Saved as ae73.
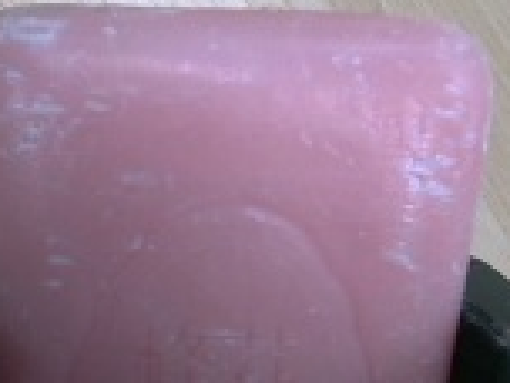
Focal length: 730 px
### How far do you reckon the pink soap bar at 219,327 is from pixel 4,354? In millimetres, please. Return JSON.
{"value_mm": 21}

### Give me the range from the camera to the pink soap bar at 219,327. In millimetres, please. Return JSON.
{"value_mm": 64}

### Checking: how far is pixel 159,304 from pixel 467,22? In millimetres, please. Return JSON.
{"value_mm": 134}

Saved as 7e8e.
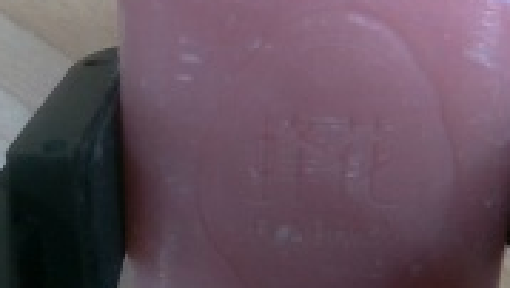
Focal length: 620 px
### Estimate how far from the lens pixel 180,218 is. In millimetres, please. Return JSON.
{"value_mm": 71}

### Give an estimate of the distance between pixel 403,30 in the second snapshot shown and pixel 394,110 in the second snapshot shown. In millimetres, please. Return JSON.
{"value_mm": 8}

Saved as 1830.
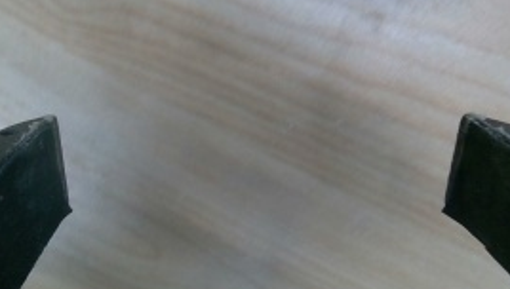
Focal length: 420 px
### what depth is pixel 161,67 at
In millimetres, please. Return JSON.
{"value_mm": 114}

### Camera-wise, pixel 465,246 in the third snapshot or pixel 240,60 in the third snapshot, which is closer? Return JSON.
{"value": "pixel 240,60 in the third snapshot"}

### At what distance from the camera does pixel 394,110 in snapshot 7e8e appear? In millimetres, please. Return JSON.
{"value_mm": 63}

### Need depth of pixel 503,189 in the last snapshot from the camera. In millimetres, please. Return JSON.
{"value_mm": 79}

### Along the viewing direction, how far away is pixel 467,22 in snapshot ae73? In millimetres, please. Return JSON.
{"value_mm": 176}

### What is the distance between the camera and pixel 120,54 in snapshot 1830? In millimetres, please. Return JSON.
{"value_mm": 111}

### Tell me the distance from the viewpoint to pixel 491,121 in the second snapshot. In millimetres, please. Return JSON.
{"value_mm": 64}

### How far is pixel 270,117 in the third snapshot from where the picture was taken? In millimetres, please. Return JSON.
{"value_mm": 123}

